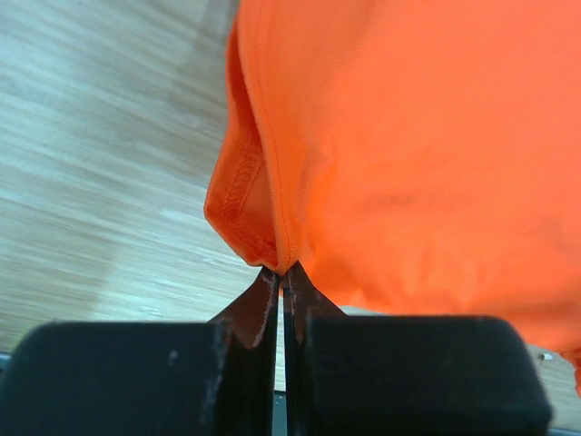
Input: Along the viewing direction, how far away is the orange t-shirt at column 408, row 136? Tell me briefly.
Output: It's about 20.2 centimeters away.
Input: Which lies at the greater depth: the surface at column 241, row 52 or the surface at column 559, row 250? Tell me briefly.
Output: It's the surface at column 559, row 250.
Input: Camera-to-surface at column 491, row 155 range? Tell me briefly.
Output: Approximately 21.7 centimeters.
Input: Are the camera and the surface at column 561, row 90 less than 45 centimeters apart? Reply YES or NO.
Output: YES
